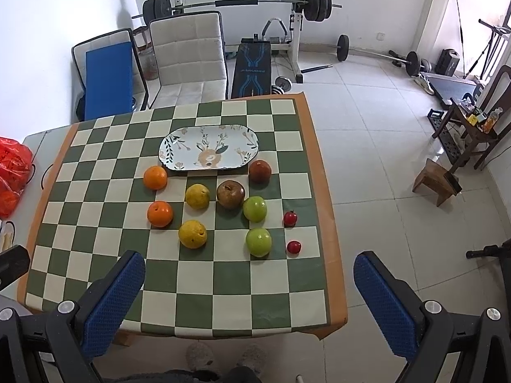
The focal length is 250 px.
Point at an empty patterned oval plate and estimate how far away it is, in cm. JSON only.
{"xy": [209, 147], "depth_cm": 67.7}
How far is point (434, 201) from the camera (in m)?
1.344
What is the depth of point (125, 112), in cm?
115.9
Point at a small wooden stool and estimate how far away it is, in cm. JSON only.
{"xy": [437, 183], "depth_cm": 122.9}
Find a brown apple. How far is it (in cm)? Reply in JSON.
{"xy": [230, 194], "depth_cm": 54.5}
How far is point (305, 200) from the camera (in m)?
0.590
